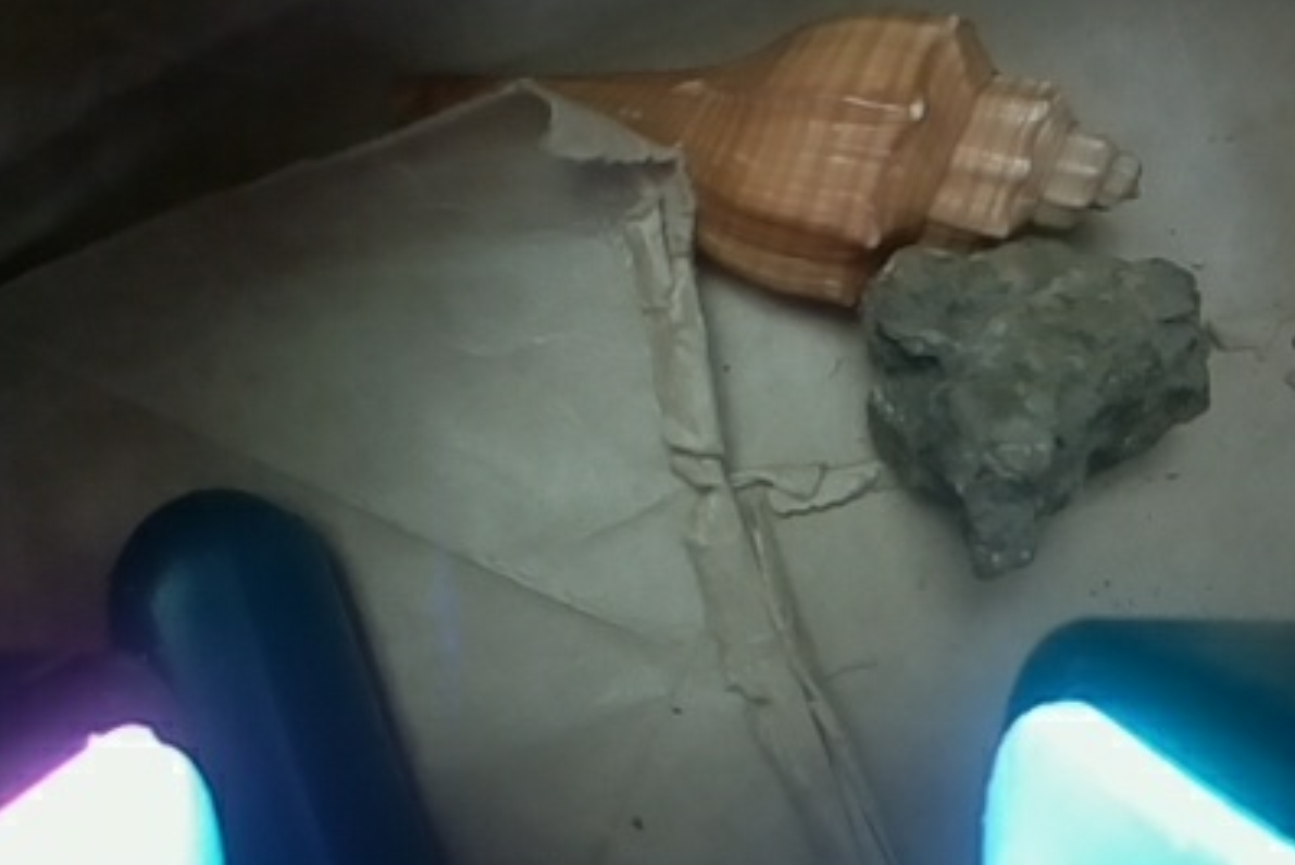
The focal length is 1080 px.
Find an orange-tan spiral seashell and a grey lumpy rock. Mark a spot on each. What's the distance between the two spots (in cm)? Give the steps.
Orange-tan spiral seashell: pixel (879, 151), depth ≈ 11.0 cm
Grey lumpy rock: pixel (1035, 383), depth ≈ 10.3 cm
Gap across the image ≈ 2.7 cm
Depth gap = 11.0 − 10.3 = 0.7 cm
Straight-line distance = √(gap across the image² + depth gap²) = √(2.7² + 0.7²) = 2.8 cm
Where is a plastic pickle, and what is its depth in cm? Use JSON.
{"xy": [295, 736], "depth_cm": 11.7}
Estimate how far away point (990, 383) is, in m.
0.105
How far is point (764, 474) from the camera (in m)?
0.130
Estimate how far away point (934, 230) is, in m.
0.115
